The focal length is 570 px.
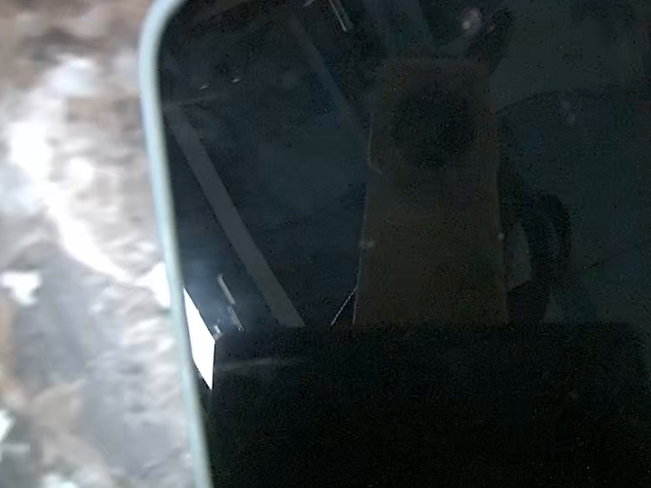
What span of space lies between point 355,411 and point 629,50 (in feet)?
0.222

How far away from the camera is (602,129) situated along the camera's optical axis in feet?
0.266

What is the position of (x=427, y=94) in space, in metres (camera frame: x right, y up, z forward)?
(0.016, 0.021, 0.084)

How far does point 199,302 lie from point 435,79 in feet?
0.162

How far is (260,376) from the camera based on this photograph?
93mm

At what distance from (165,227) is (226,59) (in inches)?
1.04

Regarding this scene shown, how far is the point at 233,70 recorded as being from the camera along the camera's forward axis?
0.291ft

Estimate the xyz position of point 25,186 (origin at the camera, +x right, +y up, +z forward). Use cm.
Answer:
(-4.4, 0.8, 9.8)

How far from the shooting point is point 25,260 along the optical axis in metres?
0.100

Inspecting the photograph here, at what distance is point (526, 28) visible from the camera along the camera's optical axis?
81mm

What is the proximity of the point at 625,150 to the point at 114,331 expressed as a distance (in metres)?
0.086

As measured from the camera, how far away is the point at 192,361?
0.326 feet

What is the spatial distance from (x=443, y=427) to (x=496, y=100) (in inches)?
1.90

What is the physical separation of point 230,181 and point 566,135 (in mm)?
52

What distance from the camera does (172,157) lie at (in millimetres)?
93

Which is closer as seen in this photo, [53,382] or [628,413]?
[628,413]

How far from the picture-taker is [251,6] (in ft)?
0.285

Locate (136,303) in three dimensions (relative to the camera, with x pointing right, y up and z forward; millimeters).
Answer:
(-28, -9, 99)

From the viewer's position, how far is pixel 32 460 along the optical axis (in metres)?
0.106
